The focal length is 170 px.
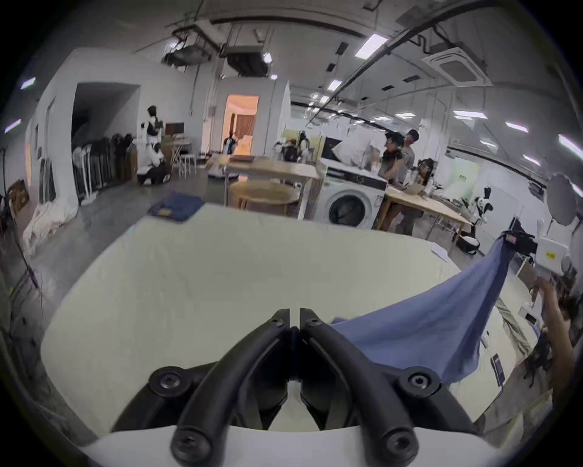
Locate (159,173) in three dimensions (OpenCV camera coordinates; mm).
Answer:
(-2454, -1127, 2468)

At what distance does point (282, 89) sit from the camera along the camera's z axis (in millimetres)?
4470

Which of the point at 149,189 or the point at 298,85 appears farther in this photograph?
the point at 298,85

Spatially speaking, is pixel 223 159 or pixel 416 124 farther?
pixel 416 124

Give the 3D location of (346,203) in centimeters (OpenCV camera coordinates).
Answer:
(48.5, -27.1, 146.0)

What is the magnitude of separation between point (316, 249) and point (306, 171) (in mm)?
941

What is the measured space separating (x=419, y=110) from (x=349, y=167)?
687.6 cm

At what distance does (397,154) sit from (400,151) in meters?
0.054

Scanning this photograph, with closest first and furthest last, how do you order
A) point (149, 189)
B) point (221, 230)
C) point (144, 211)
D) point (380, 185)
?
point (221, 230), point (380, 185), point (144, 211), point (149, 189)

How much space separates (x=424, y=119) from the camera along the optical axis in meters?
4.290

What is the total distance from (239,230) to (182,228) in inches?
10.62

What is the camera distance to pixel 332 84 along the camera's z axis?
15.658ft

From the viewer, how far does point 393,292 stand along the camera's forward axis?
0.570 meters

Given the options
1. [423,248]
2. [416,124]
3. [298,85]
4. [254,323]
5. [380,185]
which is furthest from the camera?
[298,85]

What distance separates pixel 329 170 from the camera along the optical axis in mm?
1290

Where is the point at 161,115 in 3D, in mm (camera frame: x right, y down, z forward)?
(-3545, -3209, 3062)

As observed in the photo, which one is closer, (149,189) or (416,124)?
(149,189)

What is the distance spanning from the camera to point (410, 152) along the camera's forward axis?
6.749 ft

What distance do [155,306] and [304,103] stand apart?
8.949 meters

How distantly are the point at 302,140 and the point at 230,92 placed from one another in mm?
3123

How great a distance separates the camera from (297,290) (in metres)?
0.526

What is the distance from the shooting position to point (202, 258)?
556 mm

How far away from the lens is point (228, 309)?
1.364 ft
